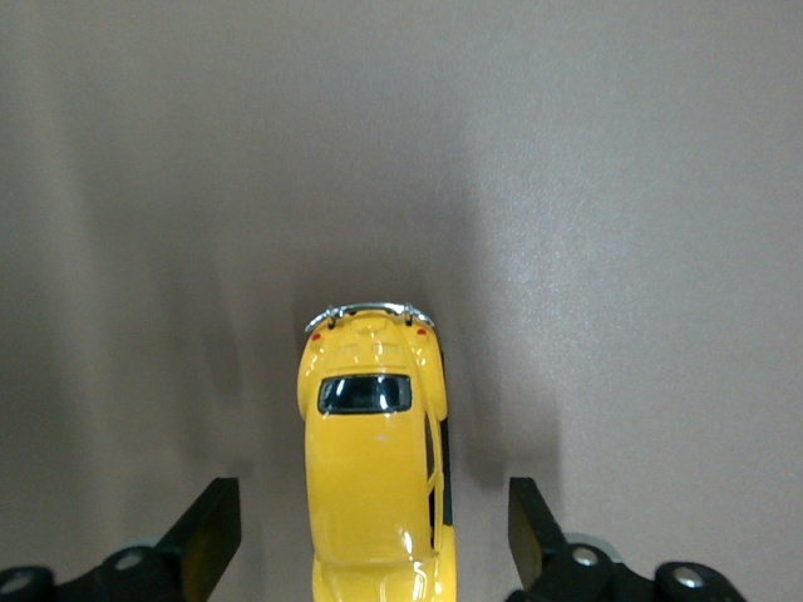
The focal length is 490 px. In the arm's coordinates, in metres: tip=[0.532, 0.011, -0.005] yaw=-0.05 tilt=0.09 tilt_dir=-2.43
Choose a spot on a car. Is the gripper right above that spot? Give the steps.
Car: at (374, 477)
Going straight down, the gripper lands at: (374, 490)
Offset right in the picture ≈ 0.005 m
Offset up in the picture ≈ 0.022 m
Picture right, in the arm's axes = (cos(yaw), sin(yaw)) = (cos(-0.05), sin(-0.05)) = (0.999, -0.050)
Picture up, in the arm's axes = (-sin(yaw), cos(yaw)) = (0.050, 0.999)
Move = offset right * picture right + offset up * picture up = 0.005 * (0.999, -0.050) + 0.022 * (0.050, 0.999) = (0.006, 0.022) m
Target = tip + move = (0.532, 0.011) + (0.006, 0.022) = (0.538, 0.033) m
Distance to move = sqrt(0.006^2 + 0.022^2) = 0.023 m
Lined up (within 0.02 m)? 0.023 >= 0.02, so no
